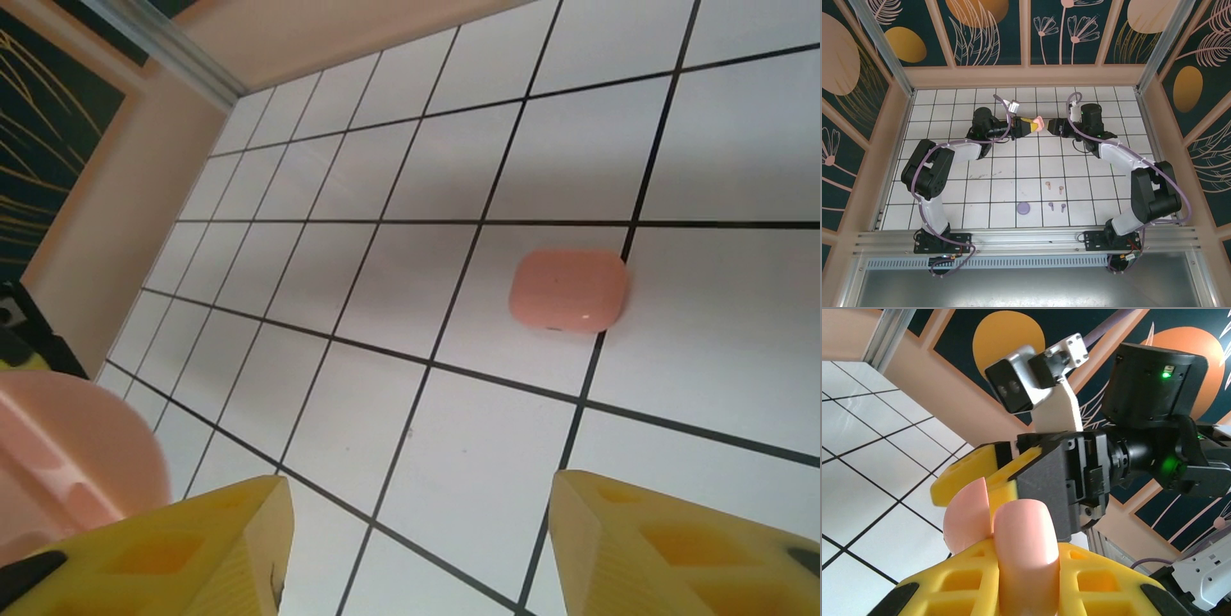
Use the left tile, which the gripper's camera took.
(1) What's the camera's distance to the held case at column 64, row 450? Answer in a sentence.
Solution: The held case at column 64, row 450 lies at roughly 84 millimetres from the camera.
(2) Do we move right or left to line up with the salmon-pink closed case at column 570, row 290? Answer in a sentence.
Solution: Relative to the end effector, the salmon-pink closed case at column 570, row 290 falls on the right.
(3) In the wrist camera image, does the gripper need to move up or down to point straight at the held case at column 64, row 450? Answer in a sentence.
Solution: To aim directly at the held case at column 64, row 450, the end effector must shift, in its own camera frame, up.
(4) What lateral correction lines the TCP up with the held case at column 64, row 450? Answer in a sentence.
Solution: Laterally, the held case at column 64, row 450 lies away from the gripper tips by 60 millimetres left.
(5) Distance from the jaw tips to the salmon-pink closed case at column 570, row 290 along the approach axis? Answer in a sentence.
Solution: Depth-wise, along the approach, the salmon-pink closed case at column 570, row 290 lies in front of the fingers by 165 millimetres.
